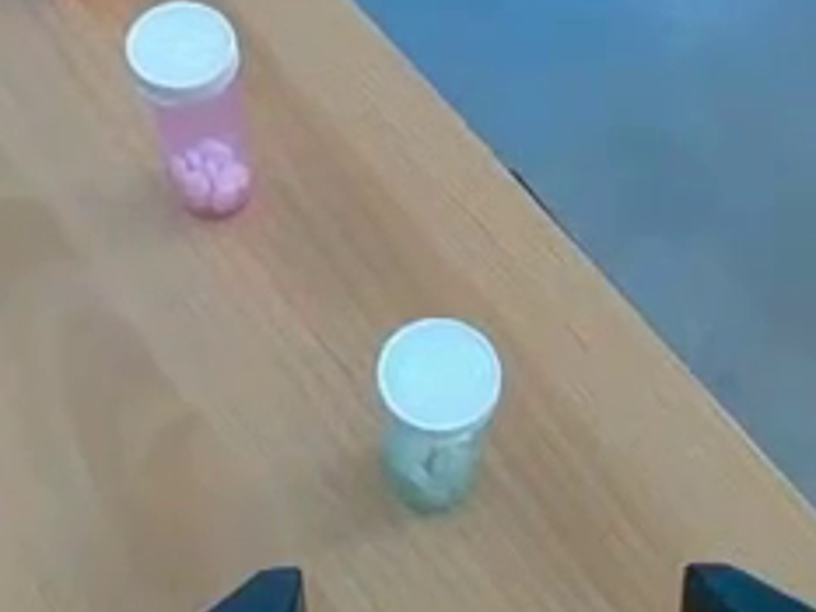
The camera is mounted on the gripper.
<question>Looking at the pink bottle seen at <183, 50>, how wide is it (m)? Reply in plain English.</question>
<answer>Width-wise, the pink bottle seen at <183, 50> comes in at 0.022 m.</answer>
<question>Estimate depth: the pink bottle seen at <183, 50>. Report lengths in m. Reply in plain English.</question>
<answer>The pink bottle seen at <183, 50> lies at roughly 0.272 m from the camera.</answer>
